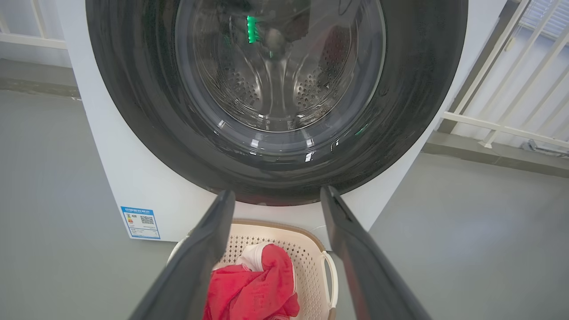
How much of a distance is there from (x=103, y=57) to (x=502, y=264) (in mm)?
1114

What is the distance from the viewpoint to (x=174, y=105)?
0.306 meters

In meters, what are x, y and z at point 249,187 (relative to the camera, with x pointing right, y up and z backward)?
(-0.059, -0.054, -0.371)

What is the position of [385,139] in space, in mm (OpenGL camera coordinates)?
(158, 25, -334)

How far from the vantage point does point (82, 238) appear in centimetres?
48.0

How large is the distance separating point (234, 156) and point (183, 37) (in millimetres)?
184

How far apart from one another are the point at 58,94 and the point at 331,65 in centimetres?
103.5

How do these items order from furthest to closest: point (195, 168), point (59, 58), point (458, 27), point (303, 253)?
point (59, 58) > point (303, 253) > point (195, 168) > point (458, 27)

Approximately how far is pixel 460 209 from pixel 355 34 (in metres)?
0.942

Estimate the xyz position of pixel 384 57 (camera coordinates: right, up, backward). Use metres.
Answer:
(0.136, 0.134, -0.287)

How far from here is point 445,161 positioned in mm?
1228

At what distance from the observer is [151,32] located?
256 mm

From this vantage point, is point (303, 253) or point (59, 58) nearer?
point (303, 253)

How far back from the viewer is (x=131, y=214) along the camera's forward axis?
1.451 feet

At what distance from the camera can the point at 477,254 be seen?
0.674 m

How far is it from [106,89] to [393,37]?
37.4cm

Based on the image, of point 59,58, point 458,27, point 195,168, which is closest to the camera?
point 458,27

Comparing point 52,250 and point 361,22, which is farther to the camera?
point 52,250

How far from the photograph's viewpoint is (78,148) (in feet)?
2.153

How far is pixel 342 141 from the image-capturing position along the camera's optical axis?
35.2 cm

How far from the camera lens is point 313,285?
1.411 feet

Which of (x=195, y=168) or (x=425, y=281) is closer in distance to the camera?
(x=195, y=168)

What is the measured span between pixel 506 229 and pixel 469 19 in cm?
95.9
